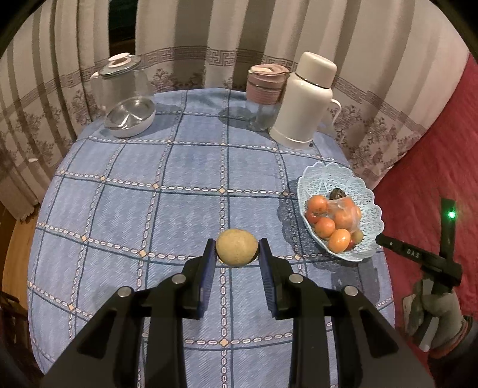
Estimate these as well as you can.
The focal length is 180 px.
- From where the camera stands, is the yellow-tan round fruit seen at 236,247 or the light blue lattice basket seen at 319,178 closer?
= yellow-tan round fruit
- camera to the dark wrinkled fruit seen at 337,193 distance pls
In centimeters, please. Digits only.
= 35.1
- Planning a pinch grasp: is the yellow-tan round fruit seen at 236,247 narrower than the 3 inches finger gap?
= yes
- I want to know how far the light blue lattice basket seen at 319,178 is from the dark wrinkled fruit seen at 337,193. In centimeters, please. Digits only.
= 5.1
